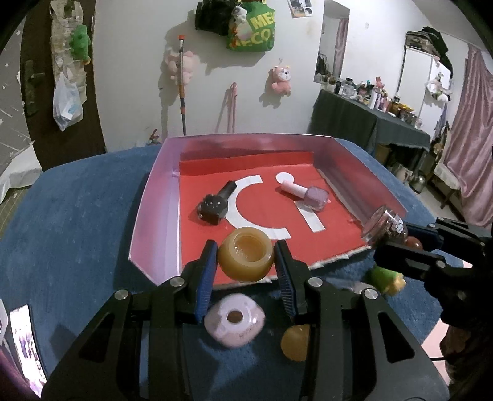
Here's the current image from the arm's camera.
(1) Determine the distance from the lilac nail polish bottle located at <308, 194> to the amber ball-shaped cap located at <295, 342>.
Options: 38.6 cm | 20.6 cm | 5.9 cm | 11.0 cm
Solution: 20.6 cm
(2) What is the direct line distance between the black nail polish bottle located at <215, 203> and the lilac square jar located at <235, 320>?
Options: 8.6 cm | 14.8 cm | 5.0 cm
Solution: 14.8 cm
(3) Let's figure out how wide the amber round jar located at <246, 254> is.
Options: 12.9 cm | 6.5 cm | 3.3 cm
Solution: 3.3 cm
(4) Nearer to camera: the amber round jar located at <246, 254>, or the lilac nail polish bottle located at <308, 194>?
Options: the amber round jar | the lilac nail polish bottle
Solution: the amber round jar
